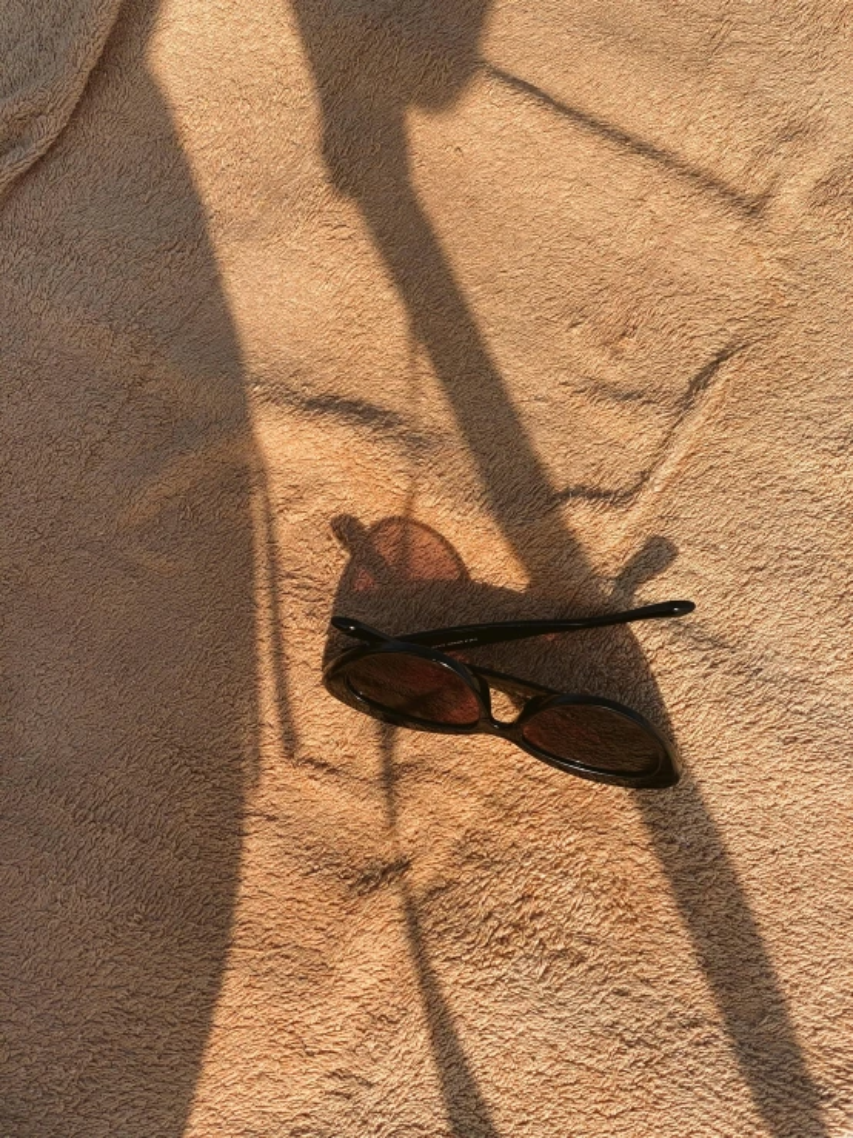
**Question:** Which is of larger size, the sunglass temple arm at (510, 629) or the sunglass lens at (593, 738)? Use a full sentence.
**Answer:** When sizing up the sunglass temple arm at (510, 629) and the sunglass lens at (593, 738), the larger one is the sunglass temple arm.

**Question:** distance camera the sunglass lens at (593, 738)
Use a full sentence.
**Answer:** The sunglass lens at (593, 738) appears at a camera distance of 568 mm.

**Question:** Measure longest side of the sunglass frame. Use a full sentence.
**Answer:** The real-world length of the sunglass frame comes to approximately 142 mm.

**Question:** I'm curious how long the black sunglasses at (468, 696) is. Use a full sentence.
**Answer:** Along its longest axis, the black sunglasses at (468, 696) measures 137 mm.

